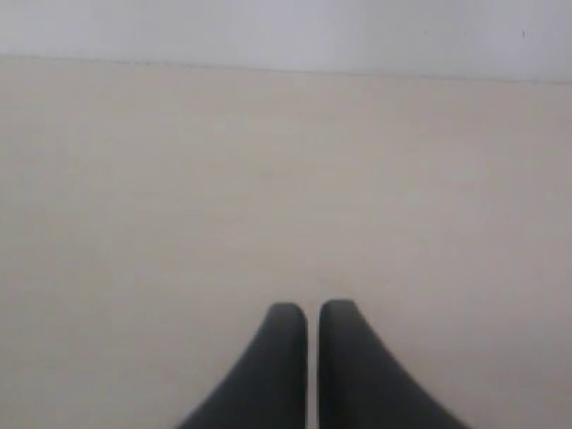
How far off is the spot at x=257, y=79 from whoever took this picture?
About 0.563 metres.
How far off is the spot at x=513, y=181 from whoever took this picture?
About 0.433 metres.
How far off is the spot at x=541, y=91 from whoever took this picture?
About 0.552 metres.
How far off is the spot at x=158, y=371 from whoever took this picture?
About 0.301 metres.
